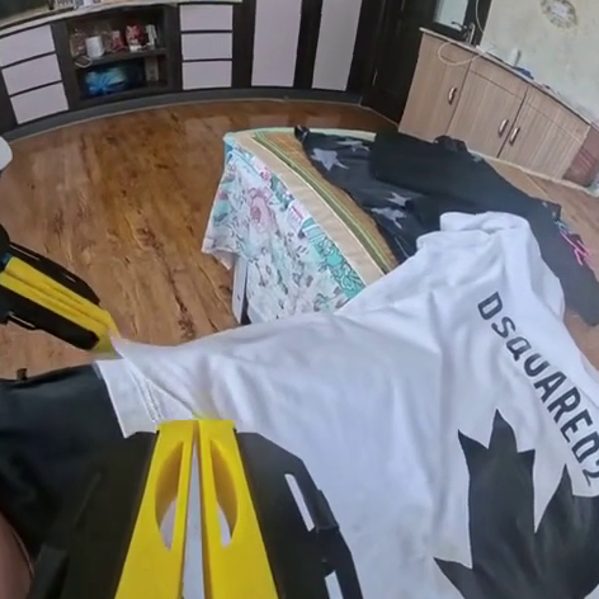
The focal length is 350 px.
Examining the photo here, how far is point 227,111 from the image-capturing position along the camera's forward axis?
260.5cm

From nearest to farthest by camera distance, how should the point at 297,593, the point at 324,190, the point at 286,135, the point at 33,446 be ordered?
the point at 297,593
the point at 33,446
the point at 324,190
the point at 286,135

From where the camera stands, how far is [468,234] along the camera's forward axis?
1.764 ft

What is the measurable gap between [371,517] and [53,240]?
1596 mm

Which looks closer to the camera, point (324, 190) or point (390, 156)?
point (324, 190)

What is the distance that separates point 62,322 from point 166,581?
0.174 meters

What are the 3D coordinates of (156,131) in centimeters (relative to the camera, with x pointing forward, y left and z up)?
(218.5, 83.8, 116.5)

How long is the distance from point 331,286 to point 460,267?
0.186 metres

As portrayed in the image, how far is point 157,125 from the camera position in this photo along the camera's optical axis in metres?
2.267

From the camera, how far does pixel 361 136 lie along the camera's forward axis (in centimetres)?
91.1

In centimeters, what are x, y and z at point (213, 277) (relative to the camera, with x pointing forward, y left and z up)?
(128.7, 30.4, 8.7)

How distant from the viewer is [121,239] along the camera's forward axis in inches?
53.39

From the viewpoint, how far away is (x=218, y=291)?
1246 millimetres

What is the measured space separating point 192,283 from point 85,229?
0.605 metres

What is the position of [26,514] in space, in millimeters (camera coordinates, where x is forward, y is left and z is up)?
(125, 145, -108)

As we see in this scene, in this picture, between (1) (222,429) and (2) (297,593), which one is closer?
(2) (297,593)

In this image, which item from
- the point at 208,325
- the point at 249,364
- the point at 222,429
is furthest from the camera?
the point at 208,325

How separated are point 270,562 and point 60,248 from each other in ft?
5.195

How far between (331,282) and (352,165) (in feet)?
1.066

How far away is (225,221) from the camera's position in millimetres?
900

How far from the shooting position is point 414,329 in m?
0.412

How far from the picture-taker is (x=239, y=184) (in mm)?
786

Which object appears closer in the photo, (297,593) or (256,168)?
(297,593)
